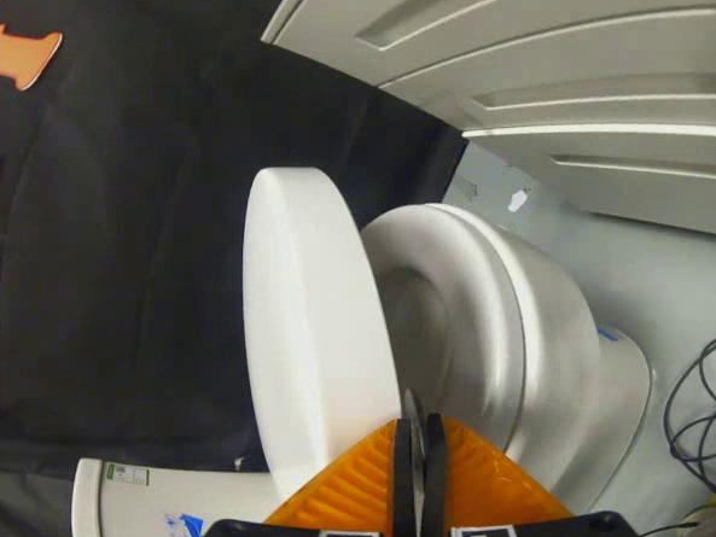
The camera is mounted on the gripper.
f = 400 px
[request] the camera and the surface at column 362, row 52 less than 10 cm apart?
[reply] No.
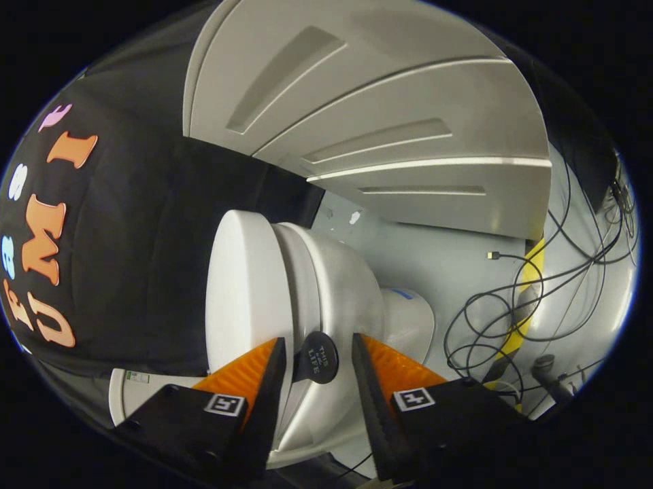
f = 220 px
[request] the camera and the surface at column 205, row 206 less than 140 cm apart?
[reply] Yes.
